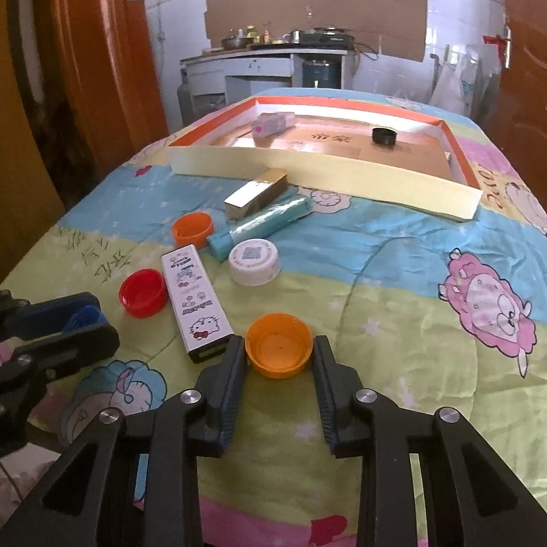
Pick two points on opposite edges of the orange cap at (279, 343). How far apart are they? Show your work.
True size ≈ 3.1 cm
Opposite edges: (279, 312), (279, 379)
Size in the image = 379 - 312 = 67 px
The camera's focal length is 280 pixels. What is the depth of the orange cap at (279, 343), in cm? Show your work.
Distance from the camera = focal length × true size / size in the image = 280 × 3.1 / 67 = 13.0 cm
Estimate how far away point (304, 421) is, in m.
0.106
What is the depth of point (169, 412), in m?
0.070
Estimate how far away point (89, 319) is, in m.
0.115
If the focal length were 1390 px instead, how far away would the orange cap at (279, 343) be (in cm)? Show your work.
Distance from the camera = focal length × true size / size in the image = 1390 × 3.1 / 67 = 64.3 cm
